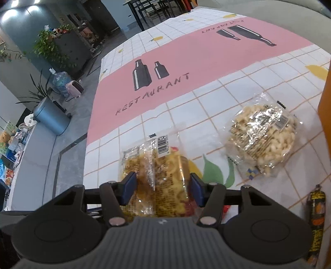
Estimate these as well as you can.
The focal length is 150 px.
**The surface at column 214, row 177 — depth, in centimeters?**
15.6cm or so.

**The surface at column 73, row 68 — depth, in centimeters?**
219.0cm or so.

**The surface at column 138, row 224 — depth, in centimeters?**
5.3cm or so.

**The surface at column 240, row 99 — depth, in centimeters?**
19.4cm or so.

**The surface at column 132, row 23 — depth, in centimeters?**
333.5cm or so.

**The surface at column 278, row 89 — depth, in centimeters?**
17.3cm or so.

